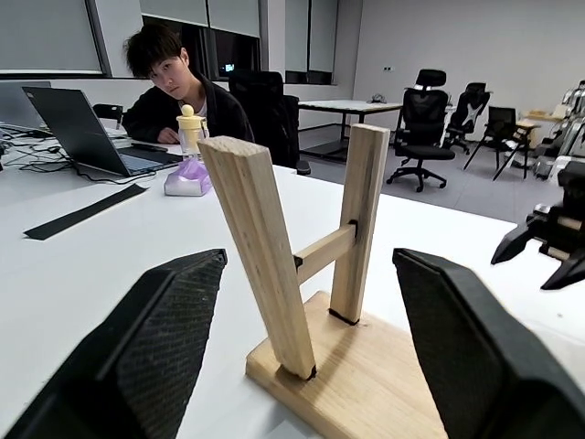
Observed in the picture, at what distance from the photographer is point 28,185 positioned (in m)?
0.71

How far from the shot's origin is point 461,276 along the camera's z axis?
6.8 centimetres

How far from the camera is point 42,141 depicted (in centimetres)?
105.8

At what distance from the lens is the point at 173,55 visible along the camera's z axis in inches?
40.01

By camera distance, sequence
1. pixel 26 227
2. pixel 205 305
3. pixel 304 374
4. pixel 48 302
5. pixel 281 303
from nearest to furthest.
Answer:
pixel 205 305
pixel 281 303
pixel 304 374
pixel 48 302
pixel 26 227

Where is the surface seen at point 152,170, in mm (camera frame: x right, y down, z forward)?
(-450, -202, 837)

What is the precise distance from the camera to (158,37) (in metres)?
0.98

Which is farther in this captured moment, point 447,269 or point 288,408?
point 288,408

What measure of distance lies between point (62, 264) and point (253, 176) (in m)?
0.46

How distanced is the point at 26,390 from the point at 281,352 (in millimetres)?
253

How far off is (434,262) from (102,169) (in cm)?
101.1

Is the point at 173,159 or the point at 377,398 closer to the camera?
the point at 377,398

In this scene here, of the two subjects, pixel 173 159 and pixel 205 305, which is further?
pixel 173 159

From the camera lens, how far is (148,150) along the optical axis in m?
1.01

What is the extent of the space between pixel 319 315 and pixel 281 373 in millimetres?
93

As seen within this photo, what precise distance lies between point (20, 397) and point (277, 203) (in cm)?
31.9

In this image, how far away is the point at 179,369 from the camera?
0.223 ft

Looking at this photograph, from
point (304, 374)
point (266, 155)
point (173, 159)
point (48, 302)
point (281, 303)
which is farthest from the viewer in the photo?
point (173, 159)

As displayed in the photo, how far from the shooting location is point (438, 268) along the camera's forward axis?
0.07 m

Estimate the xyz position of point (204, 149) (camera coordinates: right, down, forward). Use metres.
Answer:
(-0.053, -0.048, 0.152)

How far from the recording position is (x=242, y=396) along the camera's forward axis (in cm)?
27.1

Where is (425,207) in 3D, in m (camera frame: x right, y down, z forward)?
(0.315, -0.077, 0.703)

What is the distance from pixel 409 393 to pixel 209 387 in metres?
0.19
